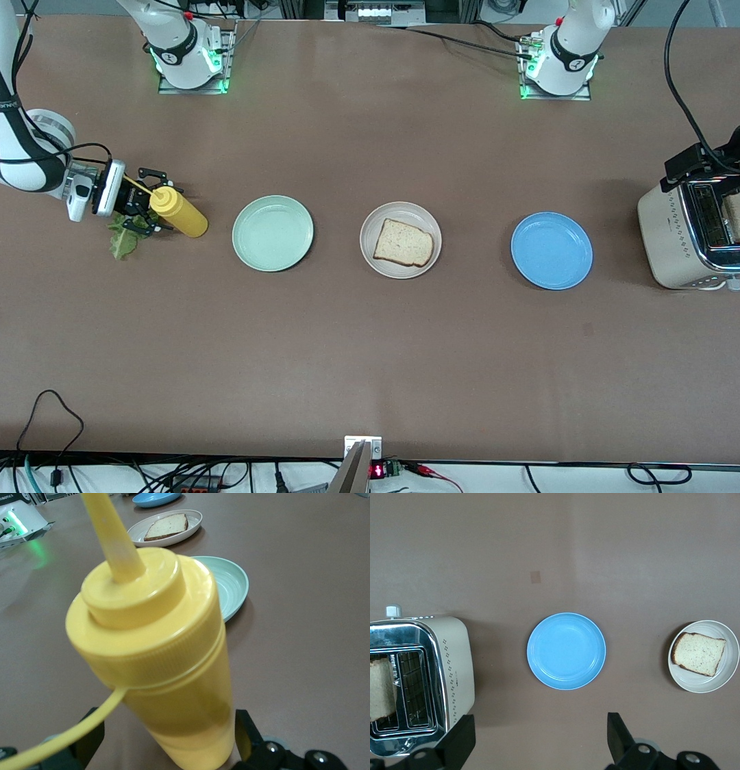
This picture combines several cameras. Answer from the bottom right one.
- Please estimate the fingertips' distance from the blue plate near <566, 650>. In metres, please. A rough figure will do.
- 0.42 metres
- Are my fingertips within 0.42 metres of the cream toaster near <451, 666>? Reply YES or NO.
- YES
